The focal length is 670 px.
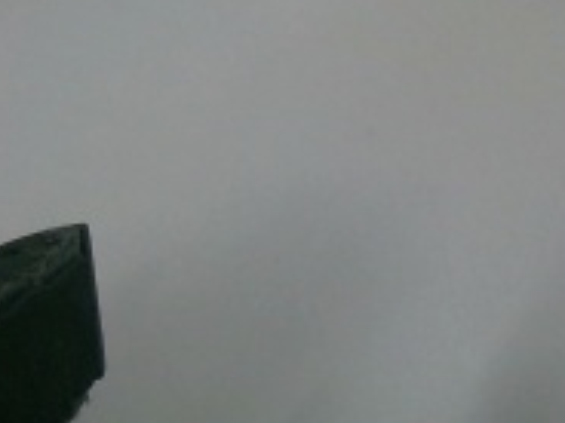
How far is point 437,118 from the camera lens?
19.8 cm

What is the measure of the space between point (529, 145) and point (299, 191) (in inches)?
2.82

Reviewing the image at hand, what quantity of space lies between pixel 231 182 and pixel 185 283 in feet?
0.108

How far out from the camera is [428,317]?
0.156 meters

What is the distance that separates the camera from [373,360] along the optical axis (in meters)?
0.149

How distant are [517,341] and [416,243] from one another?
0.035 m

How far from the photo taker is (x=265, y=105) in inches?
7.82

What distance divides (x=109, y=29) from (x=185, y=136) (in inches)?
2.14

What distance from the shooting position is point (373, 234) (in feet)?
0.559

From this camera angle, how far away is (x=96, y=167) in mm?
182

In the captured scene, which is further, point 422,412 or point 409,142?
point 409,142

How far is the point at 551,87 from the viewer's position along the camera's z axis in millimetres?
208

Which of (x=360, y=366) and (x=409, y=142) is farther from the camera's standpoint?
(x=409, y=142)

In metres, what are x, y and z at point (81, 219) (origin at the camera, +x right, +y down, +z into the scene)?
(-0.049, 0.002, 0.172)

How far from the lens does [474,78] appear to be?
210mm

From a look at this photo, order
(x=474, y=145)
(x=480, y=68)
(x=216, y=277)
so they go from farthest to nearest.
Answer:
(x=480, y=68), (x=474, y=145), (x=216, y=277)

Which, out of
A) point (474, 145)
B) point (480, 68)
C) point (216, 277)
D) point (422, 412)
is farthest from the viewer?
point (480, 68)

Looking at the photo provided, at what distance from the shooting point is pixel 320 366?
148mm

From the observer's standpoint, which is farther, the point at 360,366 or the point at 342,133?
the point at 342,133

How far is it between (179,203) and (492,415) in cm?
9.2

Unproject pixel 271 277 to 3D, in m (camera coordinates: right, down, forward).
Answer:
(-0.002, 0.016, 0.162)

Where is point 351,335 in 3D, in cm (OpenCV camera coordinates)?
(1.6, 2.9, 15.3)

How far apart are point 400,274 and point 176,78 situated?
9.2 centimetres
